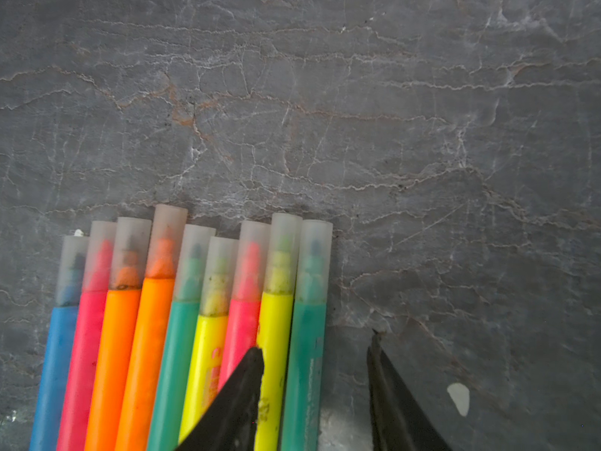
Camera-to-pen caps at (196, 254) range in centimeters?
13.1 cm
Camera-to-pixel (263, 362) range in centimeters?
10.8 cm
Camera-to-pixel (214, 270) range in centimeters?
12.7 cm
